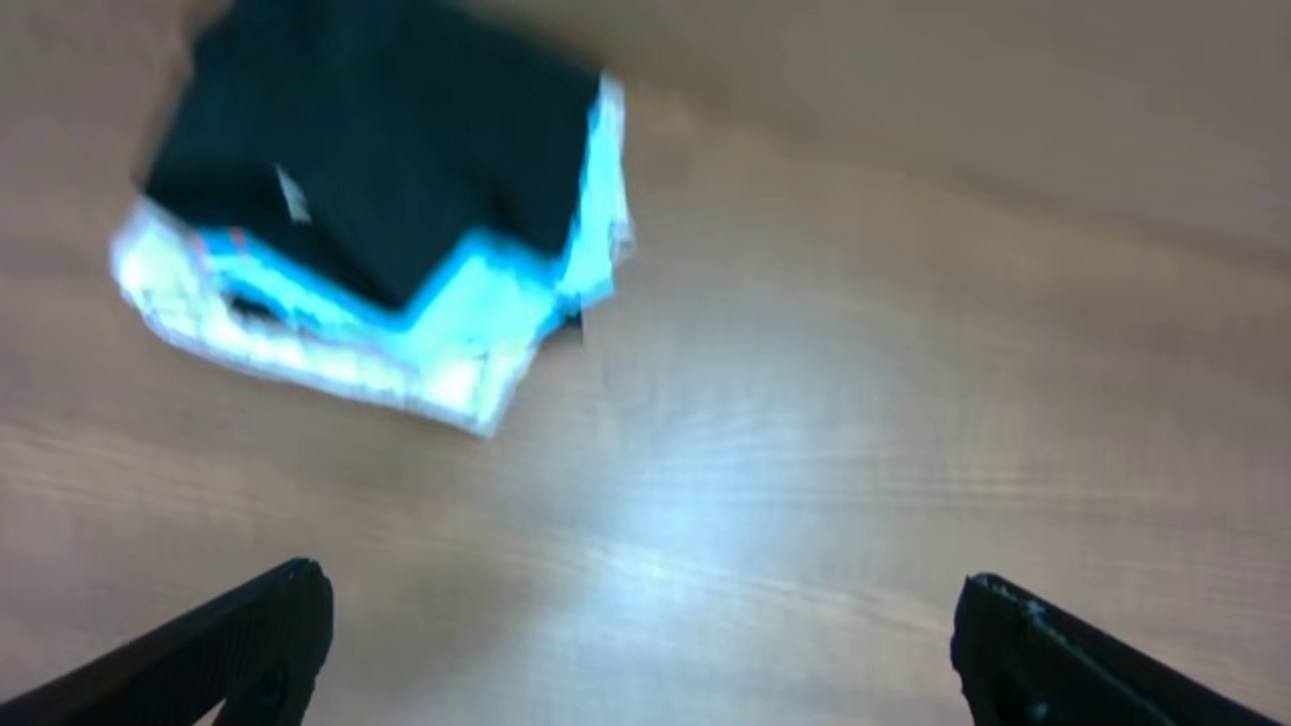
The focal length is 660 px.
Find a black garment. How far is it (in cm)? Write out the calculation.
Position in the image: (414, 113)
Edge pixels: (193, 60), (569, 222)
Size in the image = √((569 − 193)² + (222 − 60)²) = 409 px
Physical size ≈ 19.8 cm
Distance from the camera = focal length × physical size ÷ size in the image = 660 × 19.8 ÷ 409 = 32.0 cm
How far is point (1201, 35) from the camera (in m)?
0.396
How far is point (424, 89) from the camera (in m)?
0.328
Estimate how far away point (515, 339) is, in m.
0.426
